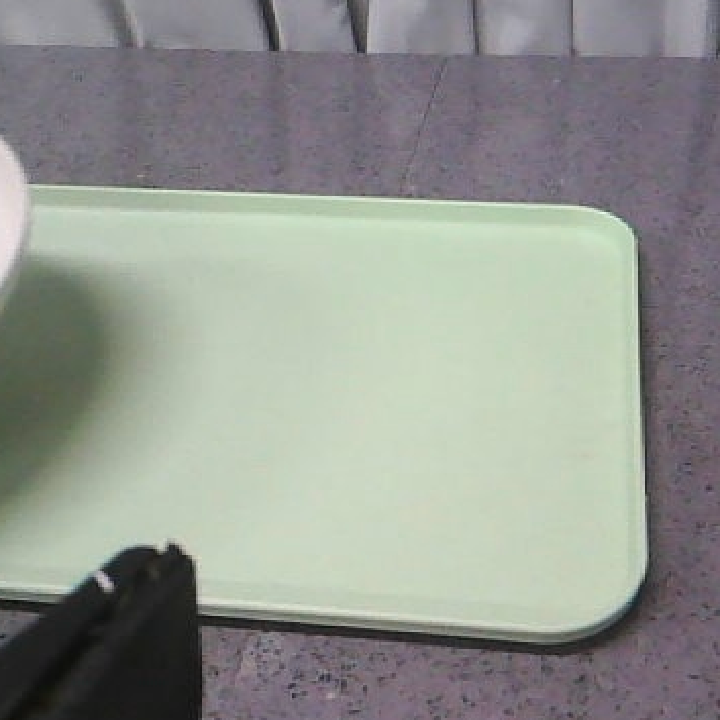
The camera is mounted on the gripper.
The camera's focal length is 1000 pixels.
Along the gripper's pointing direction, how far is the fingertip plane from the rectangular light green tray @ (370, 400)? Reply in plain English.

The forward offset of the rectangular light green tray @ (370, 400) from the gripper's fingertips along the tool axis is 11.0 in.

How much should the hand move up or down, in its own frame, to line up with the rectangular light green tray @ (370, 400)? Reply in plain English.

For the arm to point straight at the rectangular light green tray @ (370, 400), its up/down shift in the end effector's frame is 3.9 in down.

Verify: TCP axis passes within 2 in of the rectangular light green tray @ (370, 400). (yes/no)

no

